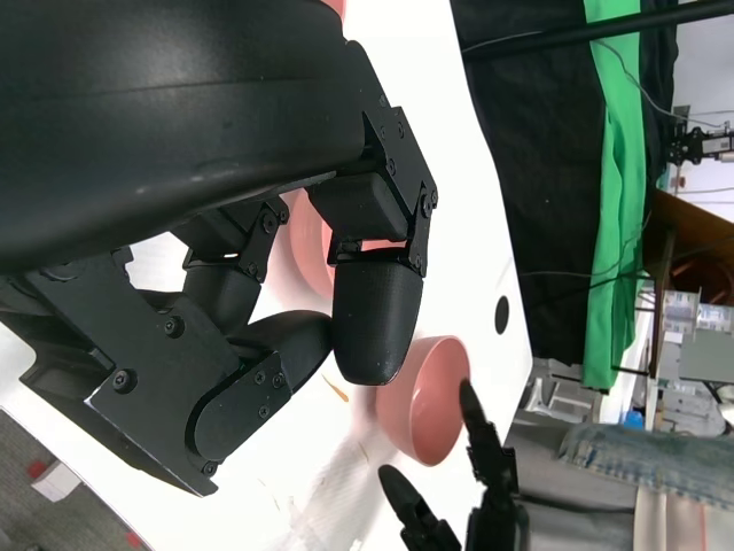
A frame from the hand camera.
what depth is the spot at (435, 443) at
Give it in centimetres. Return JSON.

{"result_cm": 47.1}

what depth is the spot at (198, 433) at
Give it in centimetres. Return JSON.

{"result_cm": 9.0}

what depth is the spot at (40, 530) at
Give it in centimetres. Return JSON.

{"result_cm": 57.8}

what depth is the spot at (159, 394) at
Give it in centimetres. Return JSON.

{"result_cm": 8.4}

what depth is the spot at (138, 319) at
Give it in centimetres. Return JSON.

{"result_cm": 7.9}

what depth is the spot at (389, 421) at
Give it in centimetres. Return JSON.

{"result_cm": 40.0}

